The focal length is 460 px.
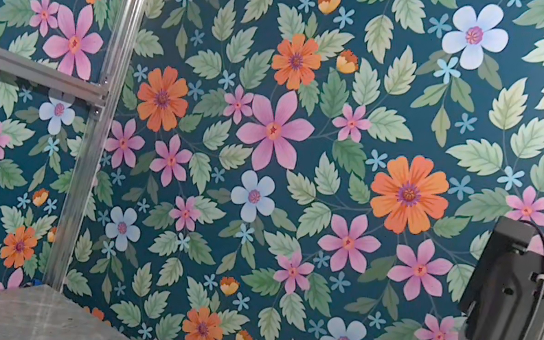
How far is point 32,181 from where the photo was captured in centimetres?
87.4

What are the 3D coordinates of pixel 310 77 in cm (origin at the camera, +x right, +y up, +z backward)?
(6.1, 14.5, -85.2)

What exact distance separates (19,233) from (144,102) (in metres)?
0.35

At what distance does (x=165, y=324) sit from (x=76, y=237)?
0.28 m

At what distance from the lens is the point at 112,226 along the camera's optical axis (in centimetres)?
96.2

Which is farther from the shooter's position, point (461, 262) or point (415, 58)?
point (415, 58)

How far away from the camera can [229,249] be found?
2.873ft

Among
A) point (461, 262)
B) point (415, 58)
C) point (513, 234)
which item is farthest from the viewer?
point (415, 58)

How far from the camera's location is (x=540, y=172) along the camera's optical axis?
2.386ft

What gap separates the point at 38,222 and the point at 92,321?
227mm

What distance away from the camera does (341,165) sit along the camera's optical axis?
32.36 inches

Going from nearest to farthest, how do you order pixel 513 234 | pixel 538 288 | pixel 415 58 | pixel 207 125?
pixel 538 288 → pixel 513 234 → pixel 415 58 → pixel 207 125

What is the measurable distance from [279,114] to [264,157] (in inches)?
3.02

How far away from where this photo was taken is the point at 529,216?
725 mm

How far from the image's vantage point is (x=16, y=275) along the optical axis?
0.89 metres

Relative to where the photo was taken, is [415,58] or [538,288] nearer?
[538,288]

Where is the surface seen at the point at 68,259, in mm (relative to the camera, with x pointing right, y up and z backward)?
(-460, -189, -980)

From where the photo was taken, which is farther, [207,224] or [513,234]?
[207,224]

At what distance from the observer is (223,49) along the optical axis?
2.993ft

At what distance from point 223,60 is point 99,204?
1.276 ft

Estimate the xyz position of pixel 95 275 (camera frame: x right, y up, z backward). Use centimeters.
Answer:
(-39.2, -21.9, -96.4)

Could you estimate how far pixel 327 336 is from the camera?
80.1 cm

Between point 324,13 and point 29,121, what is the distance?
55.5 cm
